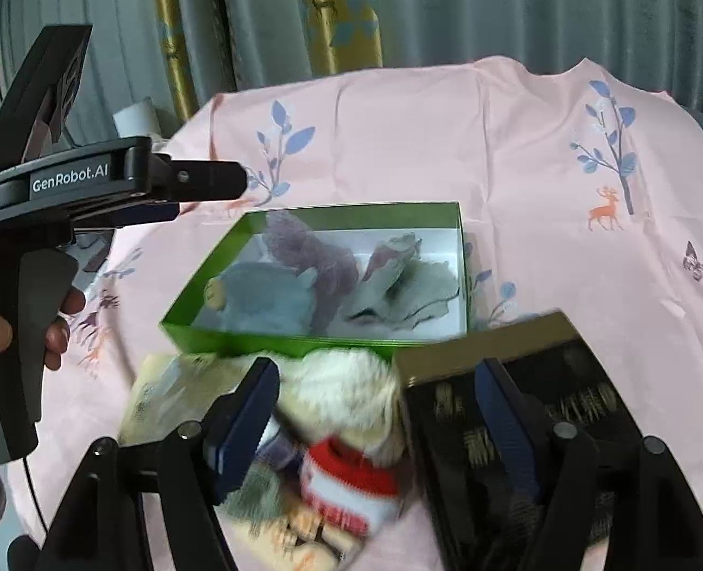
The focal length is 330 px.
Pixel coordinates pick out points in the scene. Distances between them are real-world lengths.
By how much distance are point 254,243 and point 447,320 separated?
26.7 cm

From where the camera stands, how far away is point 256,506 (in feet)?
0.540

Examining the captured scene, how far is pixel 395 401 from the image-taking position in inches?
8.18

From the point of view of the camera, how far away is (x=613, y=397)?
13.1cm

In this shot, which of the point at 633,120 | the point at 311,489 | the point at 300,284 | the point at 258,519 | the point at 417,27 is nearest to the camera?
the point at 258,519

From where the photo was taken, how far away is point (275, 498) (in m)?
0.170

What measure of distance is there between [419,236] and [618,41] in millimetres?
901

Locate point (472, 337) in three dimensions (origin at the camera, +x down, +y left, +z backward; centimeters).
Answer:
(3.1, -7.2, -18.8)

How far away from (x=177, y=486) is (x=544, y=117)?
56.8 centimetres

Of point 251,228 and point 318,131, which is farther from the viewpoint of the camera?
point 318,131

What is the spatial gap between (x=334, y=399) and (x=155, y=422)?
14.8cm

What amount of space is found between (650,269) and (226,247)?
1.727 feet

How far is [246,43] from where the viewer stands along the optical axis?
800 mm

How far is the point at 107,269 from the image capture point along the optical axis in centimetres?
62.0

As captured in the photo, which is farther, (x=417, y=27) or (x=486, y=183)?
(x=417, y=27)

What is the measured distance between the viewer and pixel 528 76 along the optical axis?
1.385 ft

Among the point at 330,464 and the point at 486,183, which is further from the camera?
the point at 486,183

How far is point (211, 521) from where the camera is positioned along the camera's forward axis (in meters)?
0.049

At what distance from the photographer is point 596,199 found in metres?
0.371

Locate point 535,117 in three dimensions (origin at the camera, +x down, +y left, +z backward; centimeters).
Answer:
(-25.9, -27.8, -40.8)

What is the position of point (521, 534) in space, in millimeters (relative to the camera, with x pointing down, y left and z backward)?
(107, -68, -97)

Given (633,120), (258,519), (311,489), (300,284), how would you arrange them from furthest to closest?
(633,120), (300,284), (311,489), (258,519)

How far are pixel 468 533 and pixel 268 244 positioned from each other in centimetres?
29.5
